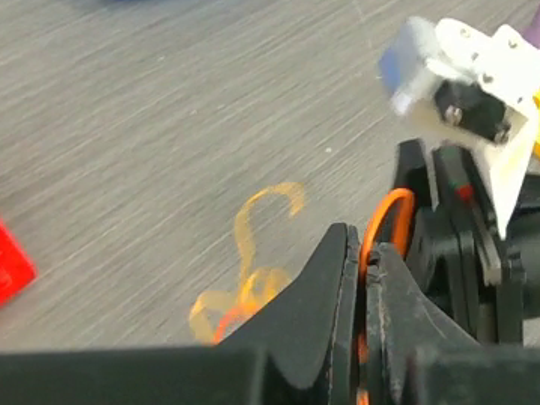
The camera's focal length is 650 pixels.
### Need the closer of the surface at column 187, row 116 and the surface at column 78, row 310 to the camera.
The surface at column 78, row 310 is the nearer one.

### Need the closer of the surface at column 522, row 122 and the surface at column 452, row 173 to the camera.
The surface at column 522, row 122 is the nearer one.

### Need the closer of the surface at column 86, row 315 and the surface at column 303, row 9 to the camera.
The surface at column 86, row 315 is the nearer one.

